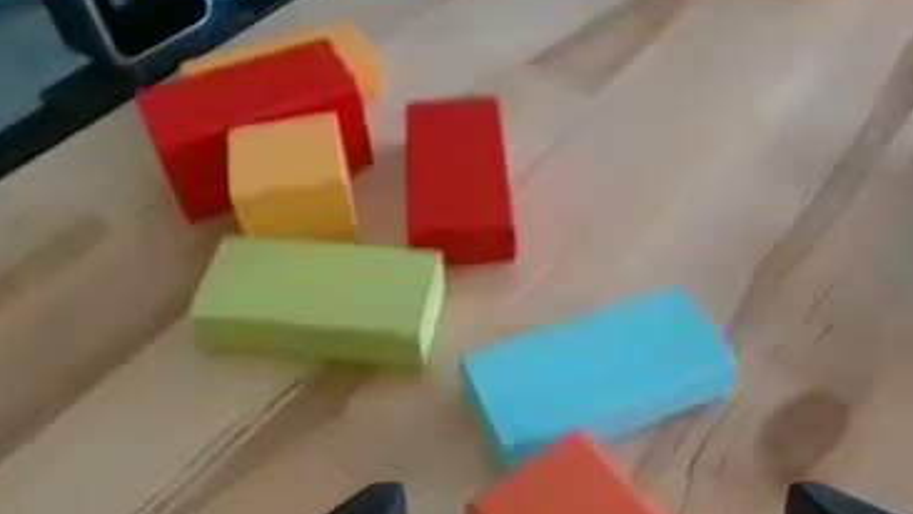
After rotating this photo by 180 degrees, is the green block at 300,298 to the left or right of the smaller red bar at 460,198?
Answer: right
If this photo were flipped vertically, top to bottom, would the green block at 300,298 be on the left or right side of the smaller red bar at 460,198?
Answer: left
